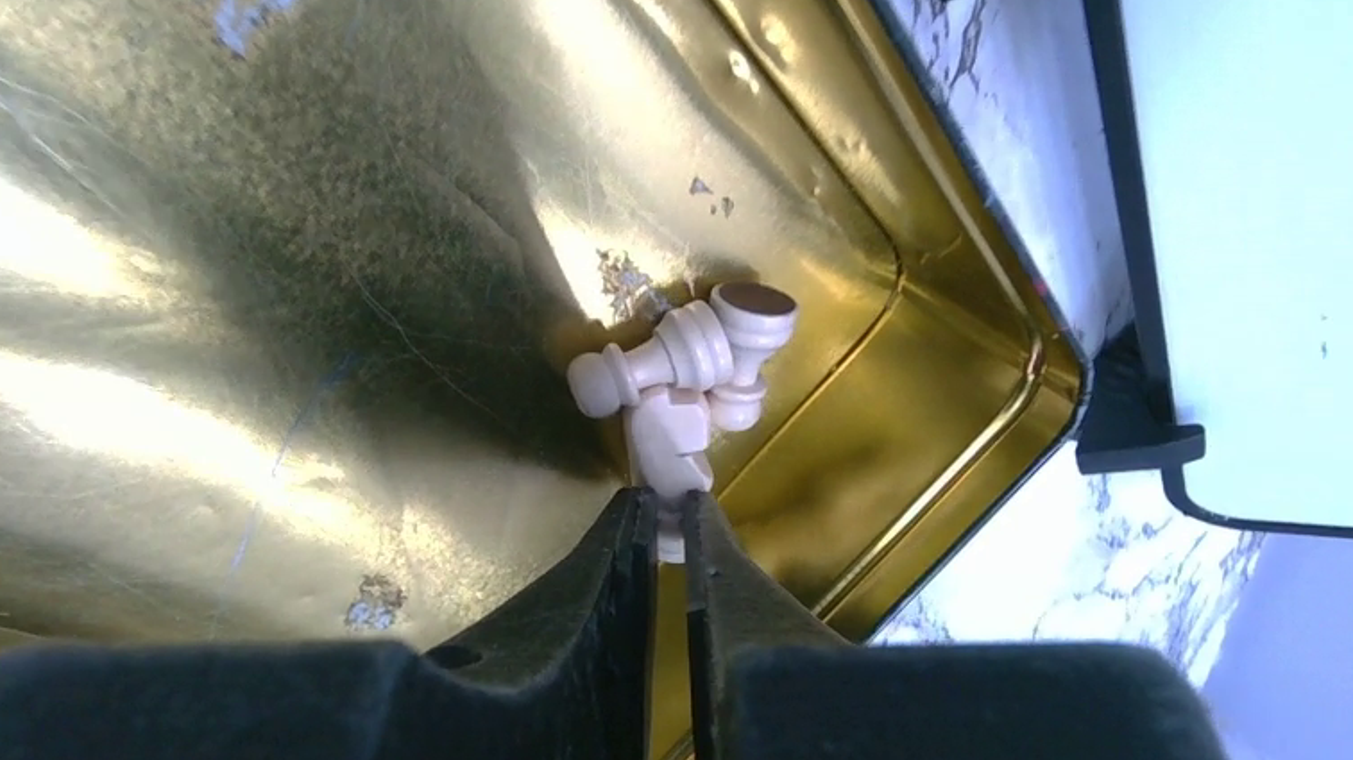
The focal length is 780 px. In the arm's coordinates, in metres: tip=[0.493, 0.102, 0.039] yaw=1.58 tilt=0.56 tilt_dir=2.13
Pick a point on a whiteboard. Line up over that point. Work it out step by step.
Whiteboard: pixel (1287, 49)
Where the gripper would land: (634, 451)
Error right in the picture ≈ 0.099 m
Error up in the picture ≈ 0.075 m
Picture right, in the arm's axes = (cos(yaw), sin(yaw)) = (cos(1.58), sin(1.58)) = (-0.009, 1.000)
Picture up, in the arm's axes = (-sin(yaw), cos(yaw)) = (-1.000, -0.009)
Move = error right × picture right + error up × picture up = 0.099 × (-0.009, 1.000) + 0.075 × (-1.000, -0.009) = (-0.076, 0.098) m
Target = tip + move = (0.493, 0.102) + (-0.076, 0.098) = (0.417, 0.200) m
Length of the move = √((-0.076)² + 0.098²) = 0.124 m
Lined up before the move (within 0.02 m)? 0.124 ≥ 0.02, so no
